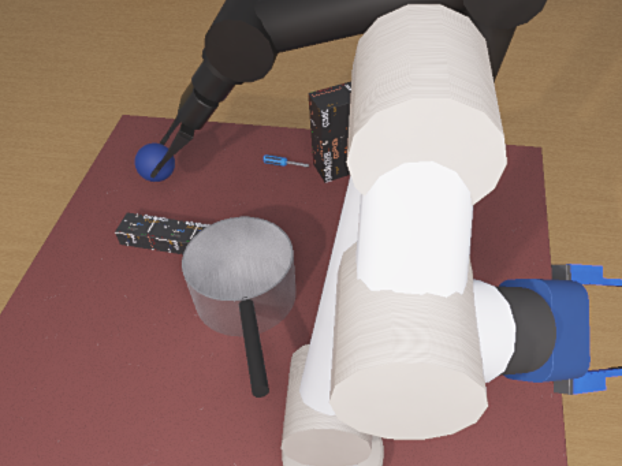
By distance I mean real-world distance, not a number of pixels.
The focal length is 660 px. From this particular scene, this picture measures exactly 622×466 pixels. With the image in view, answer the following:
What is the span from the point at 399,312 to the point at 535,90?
2.248 metres

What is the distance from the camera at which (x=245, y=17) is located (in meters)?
0.901

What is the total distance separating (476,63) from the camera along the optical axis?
1.384ft

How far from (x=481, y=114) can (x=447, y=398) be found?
0.583ft

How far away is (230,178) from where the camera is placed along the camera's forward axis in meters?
1.284

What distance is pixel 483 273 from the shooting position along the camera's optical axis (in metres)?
1.087

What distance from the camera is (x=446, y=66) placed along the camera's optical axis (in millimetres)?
404

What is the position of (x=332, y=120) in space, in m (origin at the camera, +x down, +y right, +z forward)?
(-0.197, 0.039, 1.161)

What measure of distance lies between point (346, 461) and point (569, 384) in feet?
1.001

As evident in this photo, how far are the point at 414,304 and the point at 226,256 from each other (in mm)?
742

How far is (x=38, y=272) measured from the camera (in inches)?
45.19

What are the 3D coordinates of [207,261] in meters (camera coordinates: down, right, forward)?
(0.048, -0.171, 1.103)

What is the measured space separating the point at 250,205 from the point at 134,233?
213mm

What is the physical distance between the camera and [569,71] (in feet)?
8.225

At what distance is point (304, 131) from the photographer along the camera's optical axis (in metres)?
1.369

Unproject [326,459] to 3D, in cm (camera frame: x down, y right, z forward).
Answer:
(26.0, 1.7, 75.7)

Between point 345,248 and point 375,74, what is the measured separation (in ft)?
0.525

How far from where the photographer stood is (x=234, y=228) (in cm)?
109.0
